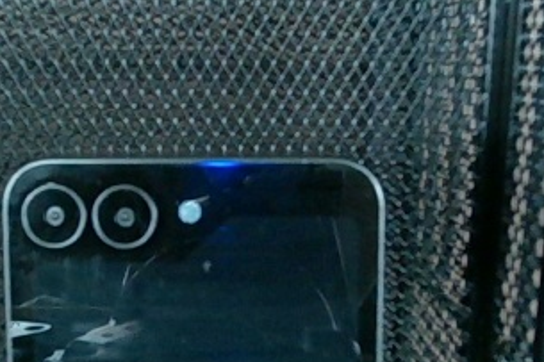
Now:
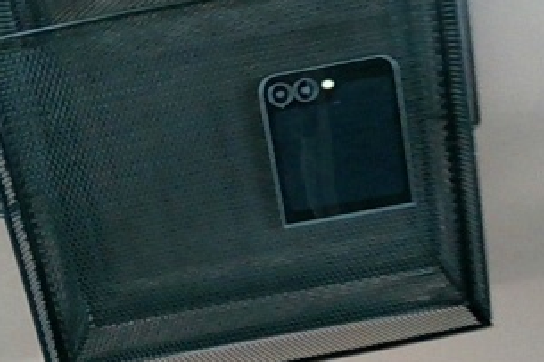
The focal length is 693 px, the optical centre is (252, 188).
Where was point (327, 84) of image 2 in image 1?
[186, 213]
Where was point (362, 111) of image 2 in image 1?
[272, 302]
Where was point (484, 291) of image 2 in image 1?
out of view
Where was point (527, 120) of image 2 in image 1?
out of view
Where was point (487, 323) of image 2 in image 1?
out of view
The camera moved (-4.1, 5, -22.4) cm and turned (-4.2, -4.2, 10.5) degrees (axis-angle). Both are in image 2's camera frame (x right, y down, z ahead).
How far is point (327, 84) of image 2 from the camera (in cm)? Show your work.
In image 1: (186, 213)
Lens distortion: small
Without the rotation = (186, 213) rotated by (4.2, 4.2, -10.5) degrees = (238, 169)
Parallax in x = 238 - 327 = -89 px
Pixels from centre = 238 - 252 = -14 px
Depth = (focal length * move right - pixels from centre * move ahead) / parallax = (693 * (-4.1) - (-14) * (-22.4)) / (-89) = (-2841.3 - 313.6) / (-89) = -3154.9 / (-89) = 35.4 cm
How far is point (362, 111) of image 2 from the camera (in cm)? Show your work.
In image 1: (272, 302)
Lens distortion: small
Without the rotation = (272, 302) rotated by (4.2, 4.2, -10.5) degrees = (338, 241)
Parallax in y = 241 - 111 = 130 px
Pixels from centre = 241 - 188 = 53 px
Depth = (focal length * move down - pixels from centre * move ahead) / parallax = (693 * 5 - 53 * (-22.4)) / 130 = (3465 - (-1187.2)) / 130 = 4652.2 / 130 = 35.8 cm
